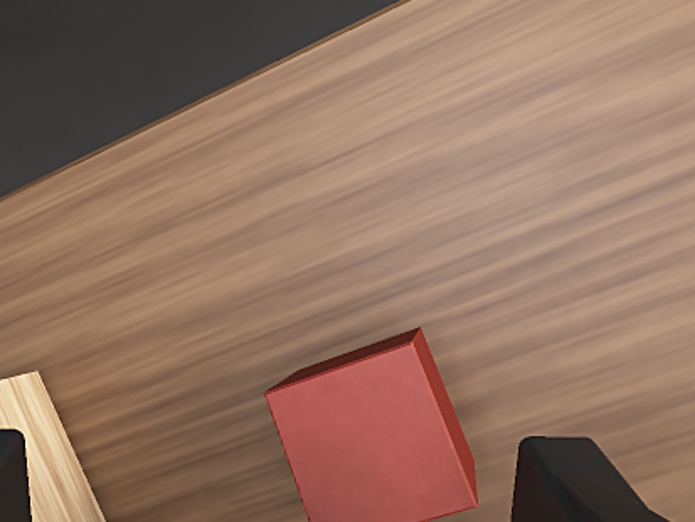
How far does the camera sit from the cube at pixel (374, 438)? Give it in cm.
11.5 centimetres, roughly.
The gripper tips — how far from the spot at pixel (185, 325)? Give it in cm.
7.2 centimetres, roughly.
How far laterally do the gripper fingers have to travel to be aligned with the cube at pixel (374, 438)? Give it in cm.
Roughly 1.8 centimetres to the right.
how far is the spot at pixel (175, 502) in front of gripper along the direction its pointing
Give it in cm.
The spot at pixel (175, 502): 5.7 centimetres.
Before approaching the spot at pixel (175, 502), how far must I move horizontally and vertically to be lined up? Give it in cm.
2.2 centimetres to the left and 4.5 centimetres down to line up with the spot at pixel (175, 502).
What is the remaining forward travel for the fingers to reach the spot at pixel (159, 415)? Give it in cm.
6.4 centimetres ahead.
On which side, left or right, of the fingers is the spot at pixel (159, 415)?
I'm going with left.
